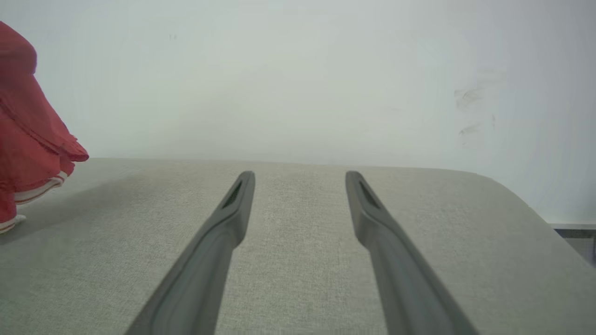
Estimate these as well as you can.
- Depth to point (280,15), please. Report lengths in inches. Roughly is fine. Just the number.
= 20
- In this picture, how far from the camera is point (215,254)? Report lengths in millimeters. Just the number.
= 70
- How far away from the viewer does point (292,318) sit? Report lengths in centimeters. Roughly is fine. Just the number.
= 21
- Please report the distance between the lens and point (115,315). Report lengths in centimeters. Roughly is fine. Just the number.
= 21
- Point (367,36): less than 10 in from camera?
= no
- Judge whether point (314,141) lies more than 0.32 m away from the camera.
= yes
